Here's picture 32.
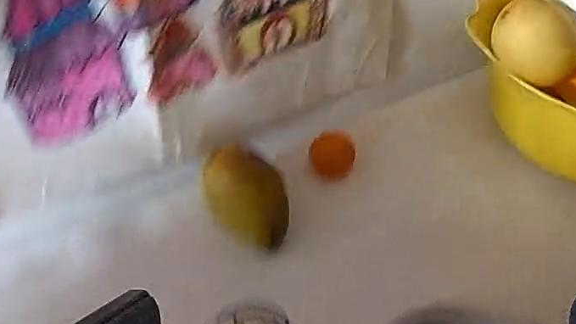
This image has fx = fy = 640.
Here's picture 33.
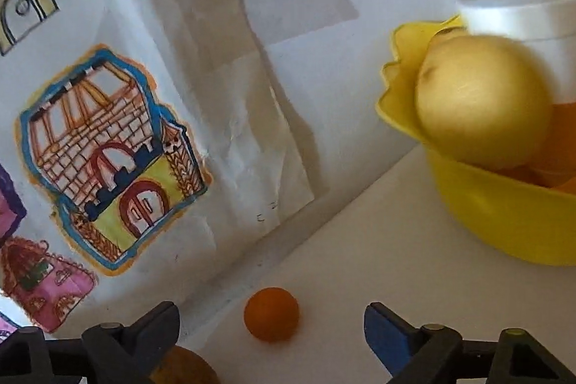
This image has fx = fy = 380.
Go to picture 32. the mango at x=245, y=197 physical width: 70 millimeters
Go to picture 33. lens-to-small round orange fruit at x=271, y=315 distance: 213 millimeters
